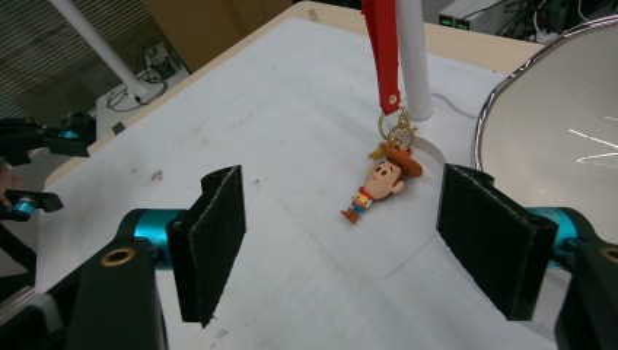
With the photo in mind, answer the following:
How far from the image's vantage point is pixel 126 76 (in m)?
1.926

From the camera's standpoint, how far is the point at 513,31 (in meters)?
1.268

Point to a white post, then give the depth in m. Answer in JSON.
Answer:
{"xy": [407, 59], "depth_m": 0.241}

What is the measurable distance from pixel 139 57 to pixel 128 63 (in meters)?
0.087

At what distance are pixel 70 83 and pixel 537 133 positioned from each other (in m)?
2.735

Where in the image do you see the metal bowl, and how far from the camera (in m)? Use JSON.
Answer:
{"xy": [554, 110], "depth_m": 0.185}

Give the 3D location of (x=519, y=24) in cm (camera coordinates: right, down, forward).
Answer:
(83.7, -59.7, 124.7)

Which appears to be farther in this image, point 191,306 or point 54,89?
point 54,89

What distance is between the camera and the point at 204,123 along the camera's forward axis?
442 mm

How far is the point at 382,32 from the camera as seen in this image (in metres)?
0.210

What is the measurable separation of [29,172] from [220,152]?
2.300 meters

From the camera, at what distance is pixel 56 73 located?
2143mm

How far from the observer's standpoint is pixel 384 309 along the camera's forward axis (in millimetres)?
206

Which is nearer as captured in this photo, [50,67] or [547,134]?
[547,134]

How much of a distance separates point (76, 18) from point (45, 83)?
2.552 ft

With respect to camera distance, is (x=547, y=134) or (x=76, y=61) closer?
(x=547, y=134)

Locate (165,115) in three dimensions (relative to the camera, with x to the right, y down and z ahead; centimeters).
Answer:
(-22.7, -9.3, 50.1)

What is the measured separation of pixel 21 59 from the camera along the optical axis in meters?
2.023

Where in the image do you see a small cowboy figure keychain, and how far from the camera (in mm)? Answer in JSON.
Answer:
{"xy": [375, 183], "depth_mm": 248}

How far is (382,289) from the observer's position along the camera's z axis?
21.5cm
